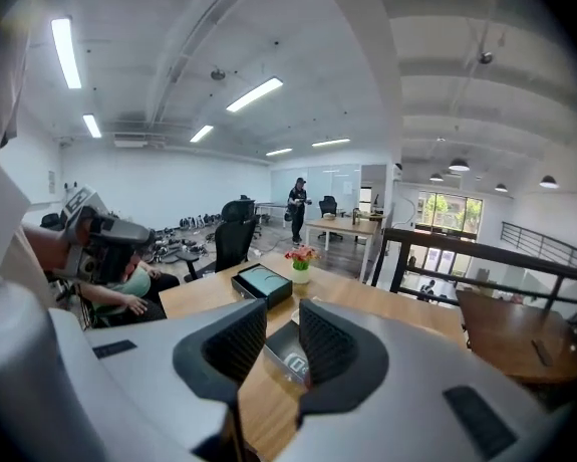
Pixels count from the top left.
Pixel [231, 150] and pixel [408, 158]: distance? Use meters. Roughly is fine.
7.0 m
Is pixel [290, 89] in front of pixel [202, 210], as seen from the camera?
Yes
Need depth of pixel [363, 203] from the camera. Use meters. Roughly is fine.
5.0 m
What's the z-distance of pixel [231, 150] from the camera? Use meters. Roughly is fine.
5.4 m
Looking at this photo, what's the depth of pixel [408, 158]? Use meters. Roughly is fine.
4.6 m
